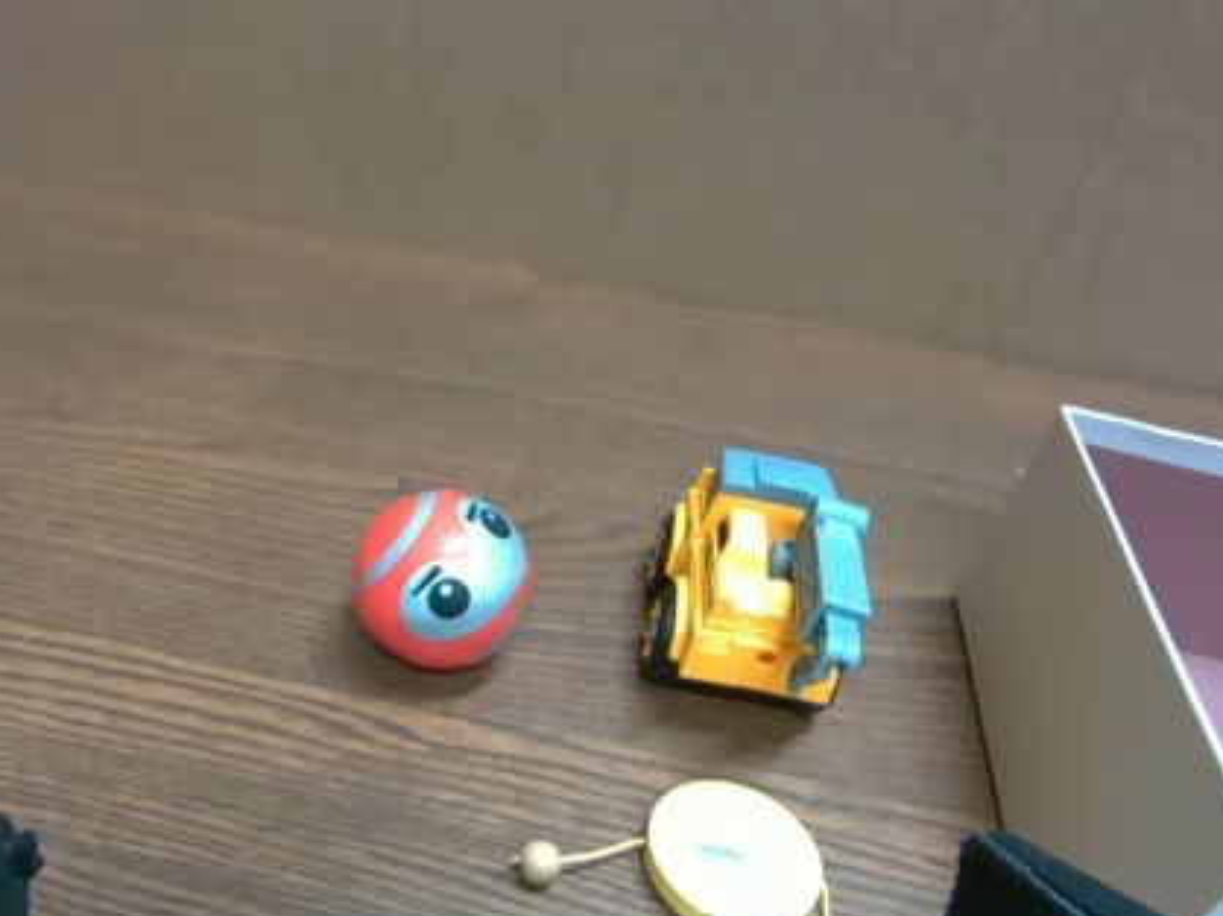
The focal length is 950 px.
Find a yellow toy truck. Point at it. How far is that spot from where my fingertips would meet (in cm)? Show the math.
Where the fingertips would meet: at (486, 865), depth ≈ 9.5 cm
Yellow toy truck: at (756, 627), depth ≈ 29.1 cm
Ahead = object depth − fingertip depth = 29.1 − 9.5 = 19.6 cm
Right of the fingertips ≈ 8.0 cm
Down from the fingertips ≈ -0.4 cm
Total distance = √(ahead² + right² + down²) = √(19.6² + 8.0² + (-0.4)²) = 21.2 cm
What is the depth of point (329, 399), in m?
0.45
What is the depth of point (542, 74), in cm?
53.8
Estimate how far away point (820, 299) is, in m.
0.59
